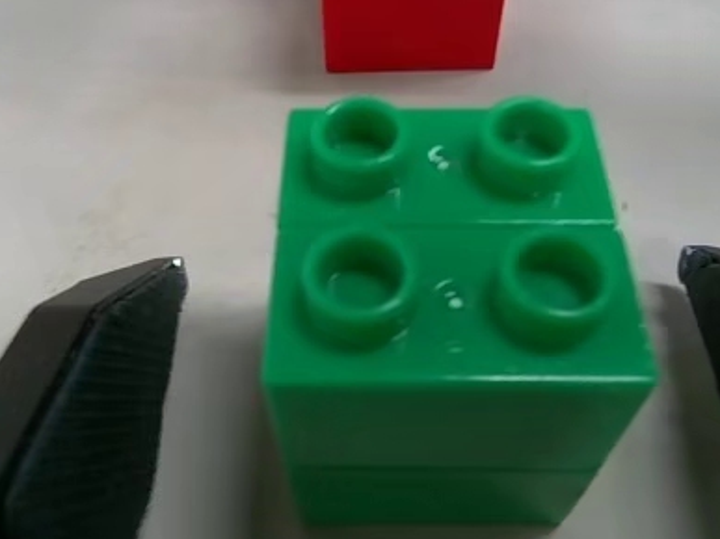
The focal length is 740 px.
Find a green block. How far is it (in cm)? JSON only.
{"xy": [335, 497], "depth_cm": 7.8}
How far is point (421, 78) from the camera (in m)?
0.132
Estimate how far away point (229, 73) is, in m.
0.132
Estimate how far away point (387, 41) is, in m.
0.128
